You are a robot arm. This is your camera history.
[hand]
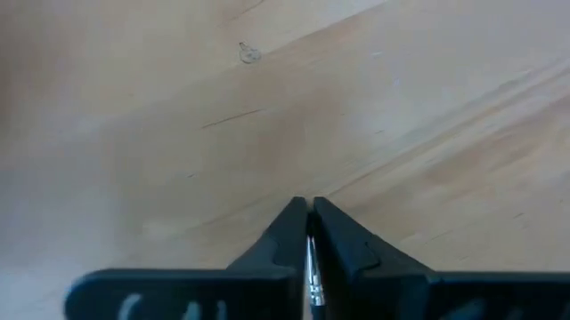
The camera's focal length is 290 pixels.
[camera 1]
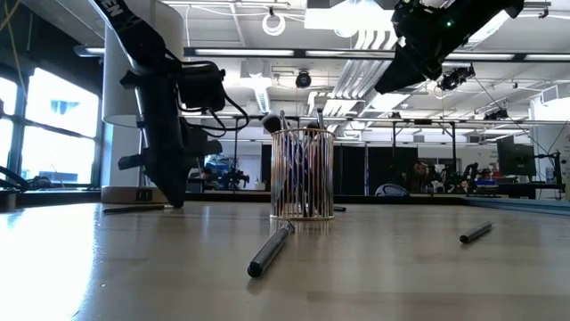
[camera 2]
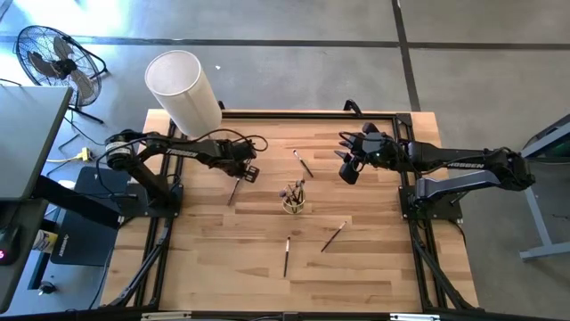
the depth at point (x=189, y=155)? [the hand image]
92 mm

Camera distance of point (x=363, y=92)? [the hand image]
93 mm

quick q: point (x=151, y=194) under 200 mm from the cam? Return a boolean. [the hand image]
true

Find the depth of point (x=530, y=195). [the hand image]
104 mm

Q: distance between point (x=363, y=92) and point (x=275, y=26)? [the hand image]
35 mm

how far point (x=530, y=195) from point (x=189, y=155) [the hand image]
121 mm

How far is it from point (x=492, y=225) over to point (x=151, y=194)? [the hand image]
120 mm

